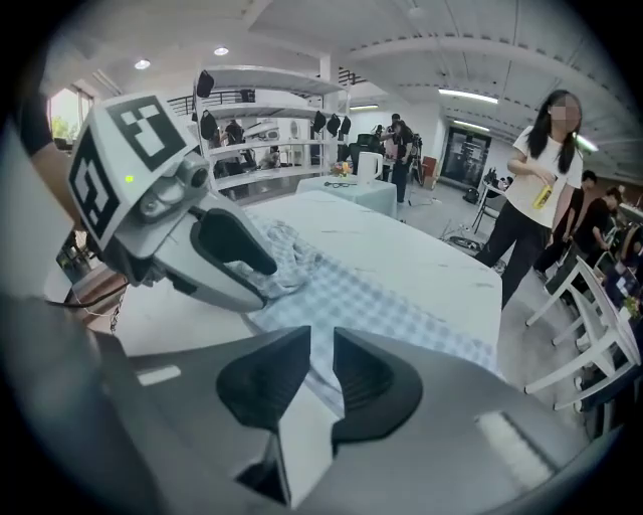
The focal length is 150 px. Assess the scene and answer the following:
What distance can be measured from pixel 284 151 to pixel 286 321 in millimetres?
5513

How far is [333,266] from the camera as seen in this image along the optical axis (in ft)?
0.83

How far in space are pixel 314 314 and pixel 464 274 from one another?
0.961ft

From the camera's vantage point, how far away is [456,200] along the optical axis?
345.4 centimetres

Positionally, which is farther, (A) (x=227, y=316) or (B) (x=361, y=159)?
(B) (x=361, y=159)

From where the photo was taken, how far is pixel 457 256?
27.6 centimetres

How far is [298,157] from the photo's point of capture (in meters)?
4.28

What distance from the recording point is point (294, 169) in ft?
6.61

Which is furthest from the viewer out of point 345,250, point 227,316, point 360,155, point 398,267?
point 360,155

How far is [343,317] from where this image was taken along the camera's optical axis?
181 millimetres

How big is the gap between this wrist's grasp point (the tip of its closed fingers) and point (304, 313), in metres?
0.08

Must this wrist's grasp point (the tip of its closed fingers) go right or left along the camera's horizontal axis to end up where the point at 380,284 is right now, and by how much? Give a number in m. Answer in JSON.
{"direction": "right", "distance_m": 0.091}

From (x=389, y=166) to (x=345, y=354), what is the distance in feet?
10.27

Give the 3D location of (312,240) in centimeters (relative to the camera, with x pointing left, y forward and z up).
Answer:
(2.7, 32.3, 2.5)

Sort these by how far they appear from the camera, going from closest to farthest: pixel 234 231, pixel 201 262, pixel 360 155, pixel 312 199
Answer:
pixel 201 262, pixel 234 231, pixel 312 199, pixel 360 155

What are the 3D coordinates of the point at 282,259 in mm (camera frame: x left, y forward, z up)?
(69, 237, -10)

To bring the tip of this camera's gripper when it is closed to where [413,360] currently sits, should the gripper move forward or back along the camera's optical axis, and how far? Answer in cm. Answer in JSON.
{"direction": "back", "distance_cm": 5.1}

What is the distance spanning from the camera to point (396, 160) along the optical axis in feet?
7.64

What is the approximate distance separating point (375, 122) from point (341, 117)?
3.74 m

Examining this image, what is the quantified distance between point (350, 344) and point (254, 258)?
5.23 inches

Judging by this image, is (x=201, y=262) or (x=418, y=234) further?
(x=418, y=234)

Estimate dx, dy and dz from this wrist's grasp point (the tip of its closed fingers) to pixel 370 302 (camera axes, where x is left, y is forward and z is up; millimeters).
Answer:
(-68, 91, -15)

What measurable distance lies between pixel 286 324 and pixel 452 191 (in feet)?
21.56

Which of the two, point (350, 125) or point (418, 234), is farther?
point (350, 125)

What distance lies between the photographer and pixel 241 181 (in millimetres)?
1450

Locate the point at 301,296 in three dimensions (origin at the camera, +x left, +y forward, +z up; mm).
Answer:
(33, 204, -61)

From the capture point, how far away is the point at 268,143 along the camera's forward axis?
1.43 metres
